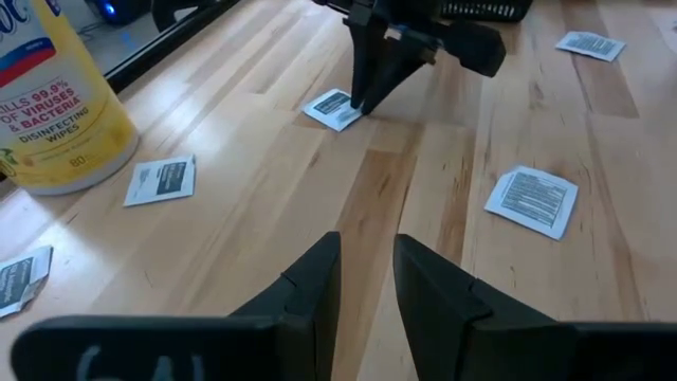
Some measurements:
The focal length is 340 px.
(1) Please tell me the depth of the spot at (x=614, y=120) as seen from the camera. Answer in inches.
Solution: 11.7
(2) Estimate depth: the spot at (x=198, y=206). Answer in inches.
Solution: 10.7
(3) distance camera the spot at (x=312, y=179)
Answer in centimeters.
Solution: 28.2
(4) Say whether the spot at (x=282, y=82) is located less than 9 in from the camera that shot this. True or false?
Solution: false
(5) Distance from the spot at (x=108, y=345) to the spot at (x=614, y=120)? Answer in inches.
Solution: 15.0
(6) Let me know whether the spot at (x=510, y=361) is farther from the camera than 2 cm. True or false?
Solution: true
